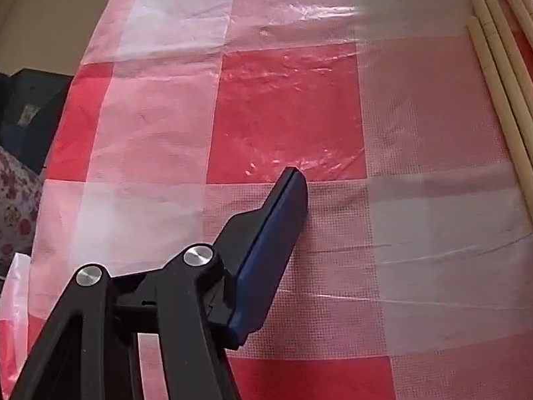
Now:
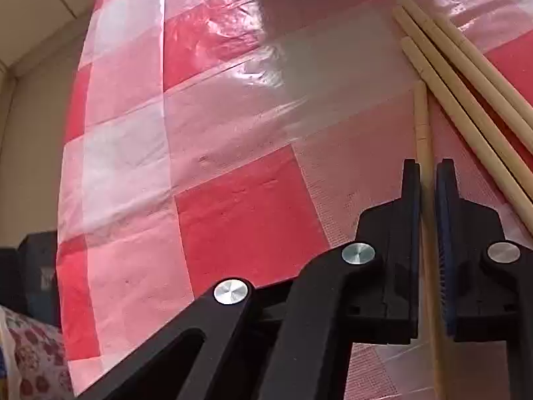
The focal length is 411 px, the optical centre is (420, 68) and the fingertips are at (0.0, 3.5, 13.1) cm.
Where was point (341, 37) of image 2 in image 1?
out of view
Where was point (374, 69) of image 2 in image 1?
[450, 6]
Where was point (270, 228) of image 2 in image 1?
[309, 109]
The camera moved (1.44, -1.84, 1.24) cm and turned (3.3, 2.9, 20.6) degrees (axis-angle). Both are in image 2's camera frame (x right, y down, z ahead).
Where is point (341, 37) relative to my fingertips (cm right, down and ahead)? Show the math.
In image 1: out of view, so can't triangulate
Depth by eye ≈ 17.8 cm
Right of the camera = (x - centre x) × depth / focal length = (341 - 420) × 17.8 / 411 = -3.4 cm
Down from the camera = (y - centre y) × depth / focal length = (37 - 68) × 17.8 / 411 = -1.3 cm
From the fingertips = (right, down, depth) - fingertips = (-3.4, -1.3, 17.8) - (0.0, 3.5, 13.1) = (-3.4, -4.8, 4.7) cm
Would closing now pinch that exact spot? no
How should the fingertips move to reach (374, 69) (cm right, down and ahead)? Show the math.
In image 1: (450, 6)
Lens distortion: small
With the camera's turn undone = (450, 6) rotated by (-3.3, -2.9, -20.6) degrees = (410, 27)
Shift in y = 27 - 69 = -42 px
Pixels from centre = 27 - 68 = -41 px
Depth = (focal length × move down - pixels from centre × move ahead) / shift = (411 × (-1.84) - (-41) × 1.24) / (-42) = (-756.24 - (-50.84)) / (-42) = -705.4 / (-42) = 16.8 cm
Right of the camera = (x - centre x) × depth / focal length = (374 - 420) × 16.8 / 411 = -1.9 cm
Down from the camera = (y - centre y) × depth / focal length = (69 - 68) × 16.8 / 411 = 0.0 cm
From the fingertips = (right, down, depth) - fingertips = (-1.9, 0.0, 16.8) - (0.0, 3.5, 13.1) = (-1.9, -3.5, 3.7) cm
Would closing now pinch that exact spot? no
